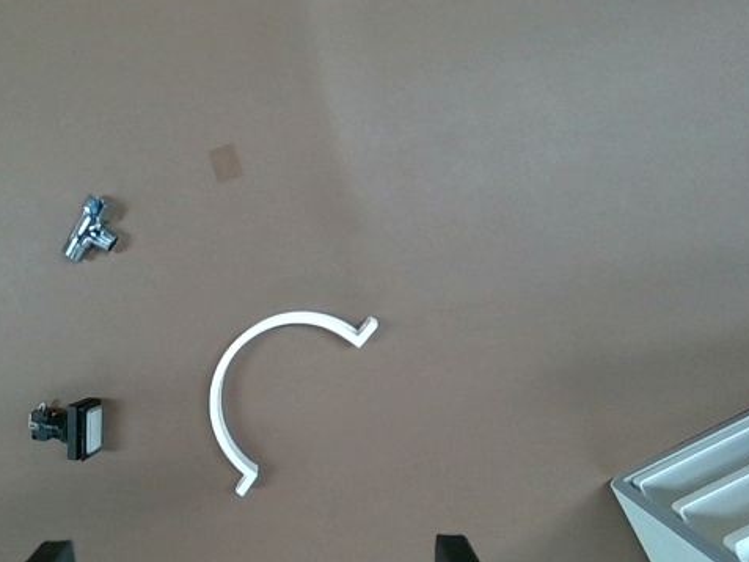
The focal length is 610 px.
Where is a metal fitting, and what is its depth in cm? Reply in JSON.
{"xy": [88, 234], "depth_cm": 53.0}
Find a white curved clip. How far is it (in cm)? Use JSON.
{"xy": [357, 336], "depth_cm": 53.5}
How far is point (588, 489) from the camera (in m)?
0.57
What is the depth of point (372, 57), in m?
0.53
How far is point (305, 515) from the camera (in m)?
0.57
